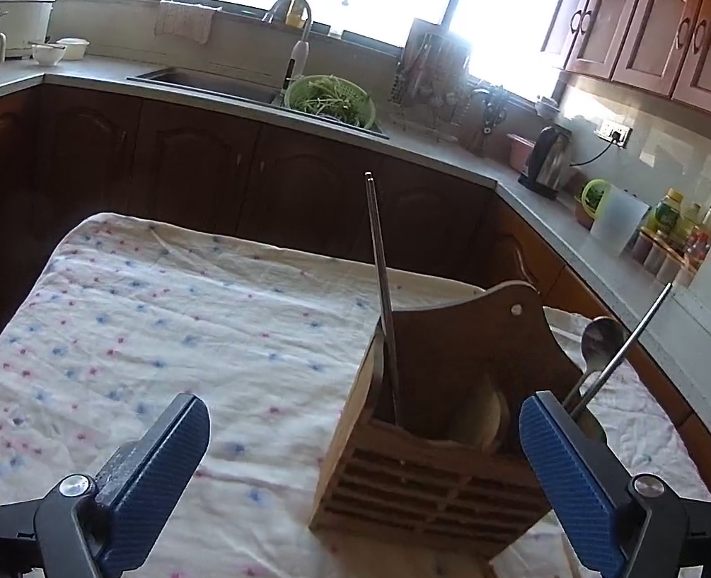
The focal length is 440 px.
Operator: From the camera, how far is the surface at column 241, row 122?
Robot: 1.103 m.
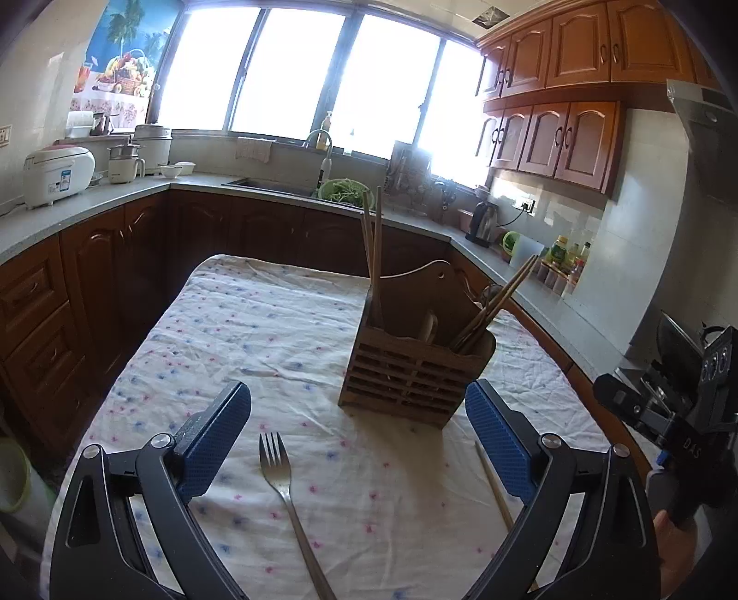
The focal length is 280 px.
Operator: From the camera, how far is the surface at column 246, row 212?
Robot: 1.206 m.
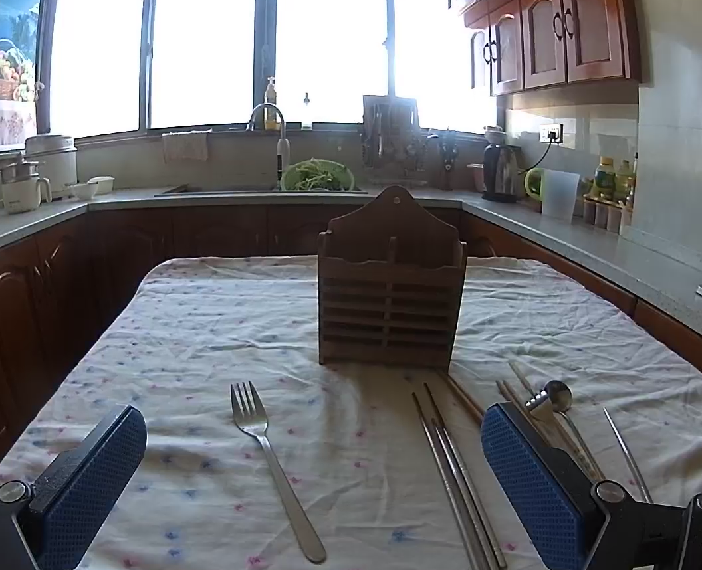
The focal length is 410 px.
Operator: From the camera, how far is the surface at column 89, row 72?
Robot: 1.748 m.
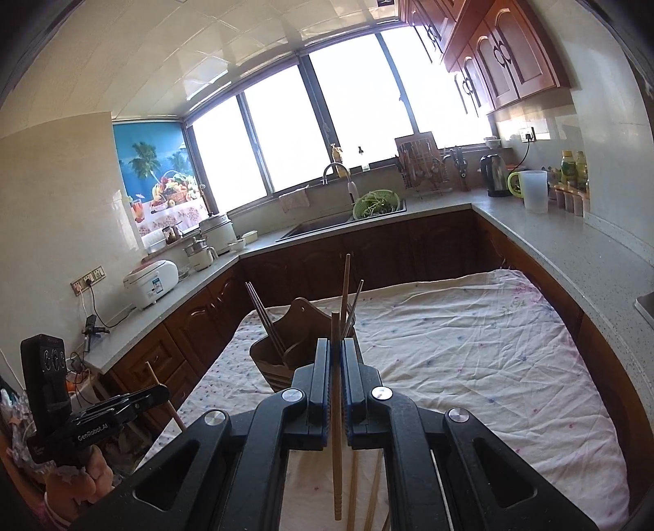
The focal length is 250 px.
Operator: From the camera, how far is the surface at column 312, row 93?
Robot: 1.634 m.
